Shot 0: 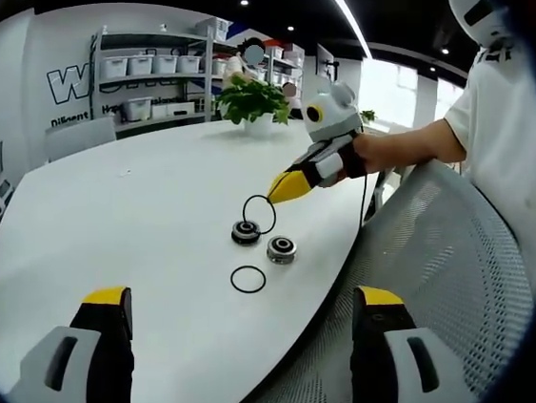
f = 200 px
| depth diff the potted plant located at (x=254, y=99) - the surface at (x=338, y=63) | -0.929 m |
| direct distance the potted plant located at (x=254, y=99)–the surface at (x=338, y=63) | 1.657 m |
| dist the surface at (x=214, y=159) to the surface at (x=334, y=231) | 0.435 m |
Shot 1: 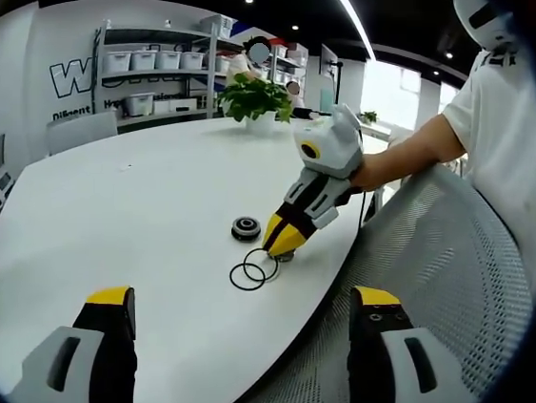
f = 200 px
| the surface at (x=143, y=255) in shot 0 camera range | 0.246 m |
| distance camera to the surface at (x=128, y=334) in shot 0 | 0.062 m |
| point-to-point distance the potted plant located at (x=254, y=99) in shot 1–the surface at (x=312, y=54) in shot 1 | 5.547 m |
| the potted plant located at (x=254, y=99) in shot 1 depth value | 0.847 m |
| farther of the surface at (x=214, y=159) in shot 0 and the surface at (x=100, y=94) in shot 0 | the surface at (x=100, y=94) in shot 0 |
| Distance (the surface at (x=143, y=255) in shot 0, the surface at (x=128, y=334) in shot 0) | 0.218 m |
